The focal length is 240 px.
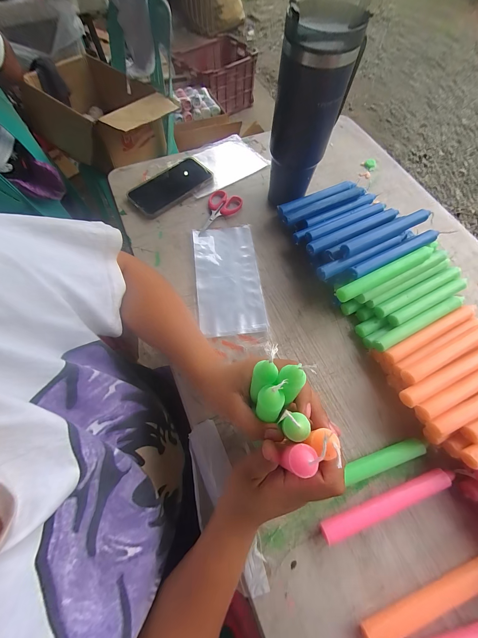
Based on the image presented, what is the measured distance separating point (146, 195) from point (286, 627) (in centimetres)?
61.2

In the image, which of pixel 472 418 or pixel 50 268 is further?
pixel 472 418

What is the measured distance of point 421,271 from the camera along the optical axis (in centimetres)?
36.2

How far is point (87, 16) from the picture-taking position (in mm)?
881

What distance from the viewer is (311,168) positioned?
15.07 inches

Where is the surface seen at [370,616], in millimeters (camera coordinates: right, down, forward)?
(128, 289, 235)

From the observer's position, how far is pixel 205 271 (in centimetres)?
38.9

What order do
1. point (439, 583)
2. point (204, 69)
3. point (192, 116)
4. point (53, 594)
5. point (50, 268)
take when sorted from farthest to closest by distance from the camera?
point (204, 69), point (192, 116), point (439, 583), point (50, 268), point (53, 594)

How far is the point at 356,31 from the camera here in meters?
0.249

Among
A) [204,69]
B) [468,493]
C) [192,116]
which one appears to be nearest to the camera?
[468,493]

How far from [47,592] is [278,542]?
0.208 metres

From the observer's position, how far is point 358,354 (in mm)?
352

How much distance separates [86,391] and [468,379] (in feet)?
1.415

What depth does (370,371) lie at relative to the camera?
339 millimetres

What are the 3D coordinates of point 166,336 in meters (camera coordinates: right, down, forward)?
(-0.098, 0.023, 0.326)

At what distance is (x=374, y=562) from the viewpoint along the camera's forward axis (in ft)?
0.846

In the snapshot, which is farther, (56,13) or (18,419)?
(56,13)

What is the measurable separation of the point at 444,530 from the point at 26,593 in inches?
15.22

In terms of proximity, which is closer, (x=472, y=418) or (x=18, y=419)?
(x=18, y=419)

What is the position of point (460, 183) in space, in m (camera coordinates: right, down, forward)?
(1.394, -0.851, 1.526)

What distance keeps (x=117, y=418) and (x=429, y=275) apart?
1.546ft

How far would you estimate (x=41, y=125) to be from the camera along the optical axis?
877 millimetres

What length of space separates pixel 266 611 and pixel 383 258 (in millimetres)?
430
